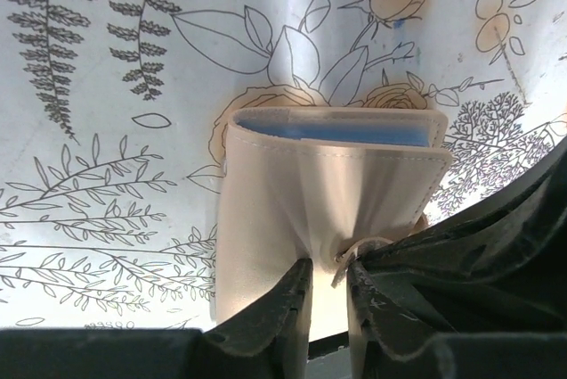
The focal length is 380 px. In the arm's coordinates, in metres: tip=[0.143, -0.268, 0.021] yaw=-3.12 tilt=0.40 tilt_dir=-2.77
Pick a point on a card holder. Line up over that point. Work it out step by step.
Card holder: at (337, 169)
Where the gripper would land: (327, 266)
Error right in the picture ≈ 0.002 m
Error up in the picture ≈ 0.048 m
Picture right, in the arm's axes = (cos(yaw), sin(yaw)) = (cos(-3.12), sin(-3.12)) = (-1.000, -0.022)
Picture up, in the arm's axes = (-sin(yaw), cos(yaw)) = (0.022, -1.000)
Move = error right · picture right + error up · picture up = 0.002 · (-1.000, -0.022) + 0.048 · (0.022, -1.000) = (-0.001, -0.048) m
Goal = tip + move = (0.143, -0.268) + (-0.001, -0.048) = (0.142, -0.316) m
Distance to move = √((-0.001)² + (-0.048)²) = 0.048 m
Lined up to begin with (within 0.02 m)? 0.048 ≥ 0.02, so no
